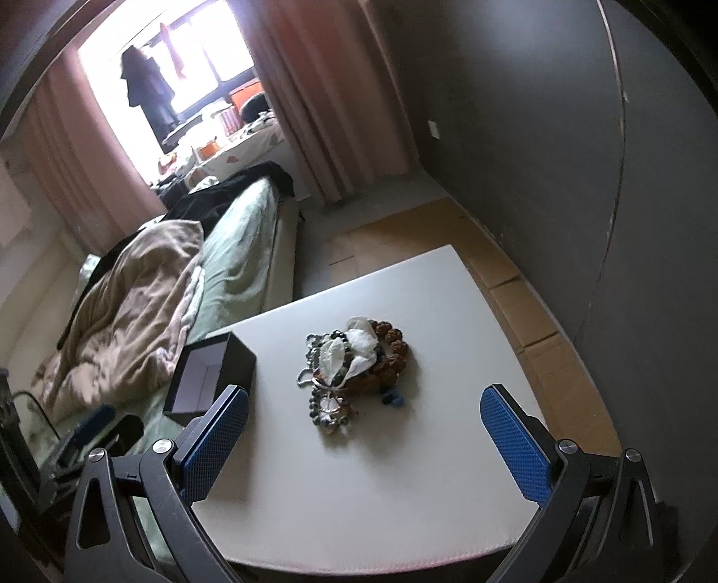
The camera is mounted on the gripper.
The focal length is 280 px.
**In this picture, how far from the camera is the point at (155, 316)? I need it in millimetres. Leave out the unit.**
486

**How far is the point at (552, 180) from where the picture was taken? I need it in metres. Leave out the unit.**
0.472

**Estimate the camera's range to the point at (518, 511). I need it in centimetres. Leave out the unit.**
14.6

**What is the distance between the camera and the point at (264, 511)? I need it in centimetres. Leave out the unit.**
21.0

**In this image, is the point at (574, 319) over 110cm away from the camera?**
no

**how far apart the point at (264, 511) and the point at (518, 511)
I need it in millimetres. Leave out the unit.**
233

